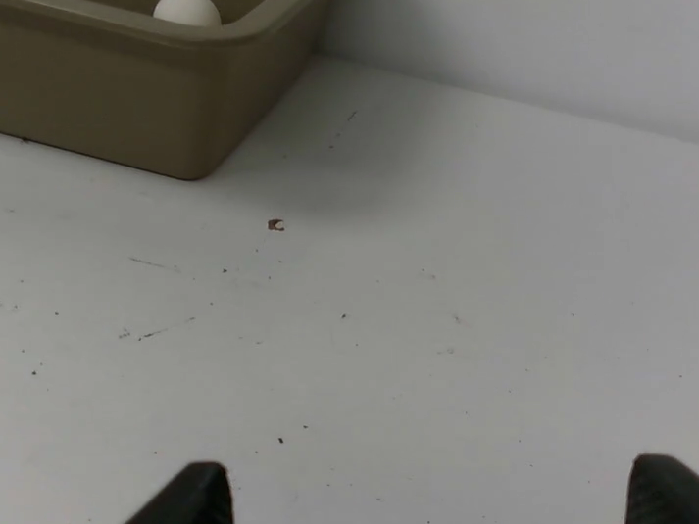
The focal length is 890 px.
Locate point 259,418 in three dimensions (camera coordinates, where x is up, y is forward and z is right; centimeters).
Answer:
(-5.8, 32.9, -3.3)

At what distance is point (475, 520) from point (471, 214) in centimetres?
19.7

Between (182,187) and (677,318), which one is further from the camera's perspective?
(182,187)

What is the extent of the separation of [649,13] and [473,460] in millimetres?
334

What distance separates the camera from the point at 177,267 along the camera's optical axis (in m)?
0.397

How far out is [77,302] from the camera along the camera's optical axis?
37.1 cm

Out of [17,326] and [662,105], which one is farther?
[662,105]

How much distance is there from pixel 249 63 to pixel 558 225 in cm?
17.6

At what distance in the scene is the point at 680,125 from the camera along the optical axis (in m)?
0.561

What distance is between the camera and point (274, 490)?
11.92 inches

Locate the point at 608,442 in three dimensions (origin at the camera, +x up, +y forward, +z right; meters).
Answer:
(-0.070, 0.337, 0.100)

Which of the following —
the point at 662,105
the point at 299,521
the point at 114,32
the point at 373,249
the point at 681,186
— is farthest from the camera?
the point at 662,105

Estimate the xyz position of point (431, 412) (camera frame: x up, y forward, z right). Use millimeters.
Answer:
(-58, 341, 32)

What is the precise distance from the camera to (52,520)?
0.285m

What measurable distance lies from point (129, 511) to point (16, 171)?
217mm

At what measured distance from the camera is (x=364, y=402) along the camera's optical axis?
341 mm

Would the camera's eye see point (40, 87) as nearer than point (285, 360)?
No

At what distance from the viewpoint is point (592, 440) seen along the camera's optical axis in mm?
337

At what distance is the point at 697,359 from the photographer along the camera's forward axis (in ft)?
1.258

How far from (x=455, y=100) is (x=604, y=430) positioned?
0.286 meters

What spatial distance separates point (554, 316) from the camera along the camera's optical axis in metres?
0.398

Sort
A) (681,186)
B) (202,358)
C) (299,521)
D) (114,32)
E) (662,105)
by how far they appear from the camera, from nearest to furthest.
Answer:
(299,521) < (202,358) < (114,32) < (681,186) < (662,105)

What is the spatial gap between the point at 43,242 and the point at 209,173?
0.305 feet
